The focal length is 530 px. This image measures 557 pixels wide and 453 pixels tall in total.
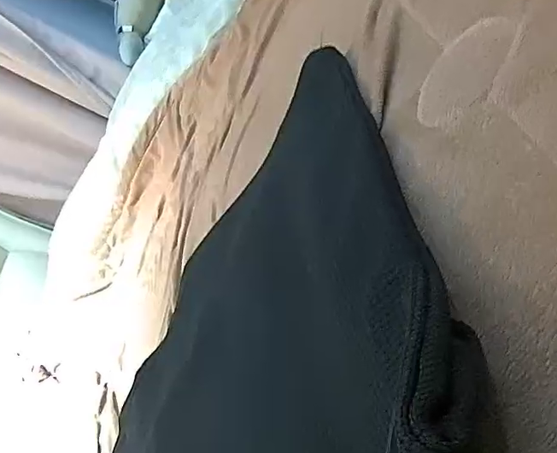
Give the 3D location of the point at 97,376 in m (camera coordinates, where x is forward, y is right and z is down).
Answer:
(1.014, -0.378, 0.283)

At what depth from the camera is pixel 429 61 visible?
0.796ft

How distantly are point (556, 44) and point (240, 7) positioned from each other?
2.724 feet

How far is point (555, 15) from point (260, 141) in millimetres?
340

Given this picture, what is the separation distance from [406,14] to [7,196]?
7.025ft

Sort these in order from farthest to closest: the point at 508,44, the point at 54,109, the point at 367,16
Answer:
1. the point at 54,109
2. the point at 367,16
3. the point at 508,44

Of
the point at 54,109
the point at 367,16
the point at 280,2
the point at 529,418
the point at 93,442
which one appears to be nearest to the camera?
the point at 529,418

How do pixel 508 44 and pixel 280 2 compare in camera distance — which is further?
pixel 280 2

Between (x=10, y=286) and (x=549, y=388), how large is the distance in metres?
2.00

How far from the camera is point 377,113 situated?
0.880 feet

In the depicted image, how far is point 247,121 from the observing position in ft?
1.83

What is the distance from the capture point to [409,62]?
260mm

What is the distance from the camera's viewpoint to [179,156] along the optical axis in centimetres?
93.3

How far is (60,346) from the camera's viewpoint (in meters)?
1.18

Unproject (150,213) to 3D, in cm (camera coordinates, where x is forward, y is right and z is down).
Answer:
(98.1, -23.9, -2.7)

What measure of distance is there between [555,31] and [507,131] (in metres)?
0.04

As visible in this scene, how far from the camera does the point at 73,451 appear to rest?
1005mm

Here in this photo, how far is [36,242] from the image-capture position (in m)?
2.03

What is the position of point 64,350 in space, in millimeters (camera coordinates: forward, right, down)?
(1146, -506, 263)

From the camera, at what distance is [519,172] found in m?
0.15

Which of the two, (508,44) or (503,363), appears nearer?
(503,363)

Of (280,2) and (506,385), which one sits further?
(280,2)

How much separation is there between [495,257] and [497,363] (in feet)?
0.11
